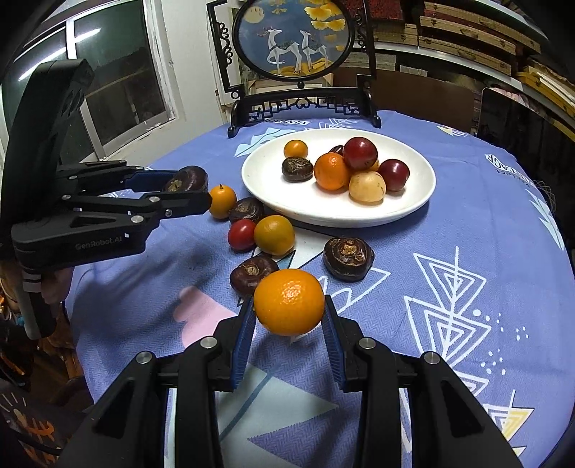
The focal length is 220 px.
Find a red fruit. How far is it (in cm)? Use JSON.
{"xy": [360, 153], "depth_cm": 21.1}
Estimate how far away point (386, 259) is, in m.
0.190
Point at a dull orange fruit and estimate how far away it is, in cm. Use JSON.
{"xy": [288, 298], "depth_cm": 10.0}
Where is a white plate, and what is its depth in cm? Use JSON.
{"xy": [304, 202], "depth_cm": 25.3}
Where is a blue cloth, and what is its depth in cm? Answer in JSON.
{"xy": [470, 278], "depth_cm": 15.7}
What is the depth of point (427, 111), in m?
0.834
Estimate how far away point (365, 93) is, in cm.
44.9
